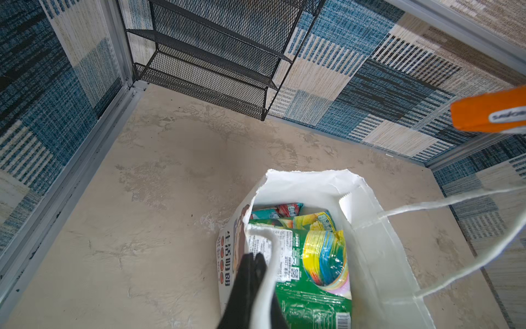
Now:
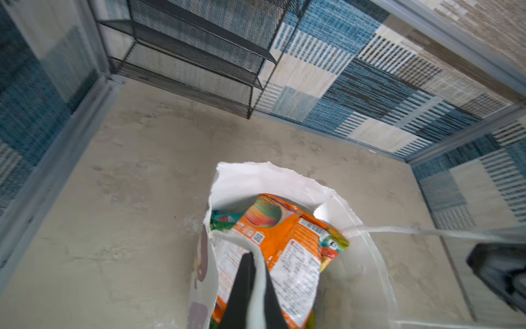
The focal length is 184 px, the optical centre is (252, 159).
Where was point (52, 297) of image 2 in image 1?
[75, 289]
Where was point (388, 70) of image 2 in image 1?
[403, 70]
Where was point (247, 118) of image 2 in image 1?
[262, 120]
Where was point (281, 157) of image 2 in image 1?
[296, 160]
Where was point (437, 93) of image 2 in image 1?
[457, 92]
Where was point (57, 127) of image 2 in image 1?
[84, 130]
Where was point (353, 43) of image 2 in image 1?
[367, 44]
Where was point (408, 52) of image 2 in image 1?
[424, 51]
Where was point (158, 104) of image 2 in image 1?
[176, 109]
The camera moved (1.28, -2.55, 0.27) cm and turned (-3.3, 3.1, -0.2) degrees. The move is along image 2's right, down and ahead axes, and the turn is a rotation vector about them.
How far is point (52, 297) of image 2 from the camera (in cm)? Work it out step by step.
In image 1: (75, 289)
Lens distortion: small, but non-square pixels can throw off triangulation
Estimated depth ≈ 28.8 cm
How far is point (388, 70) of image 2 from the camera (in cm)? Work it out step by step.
In image 1: (403, 70)
Lens distortion: small, but non-square pixels can throw off triangulation
Estimated depth ≈ 51.8 cm
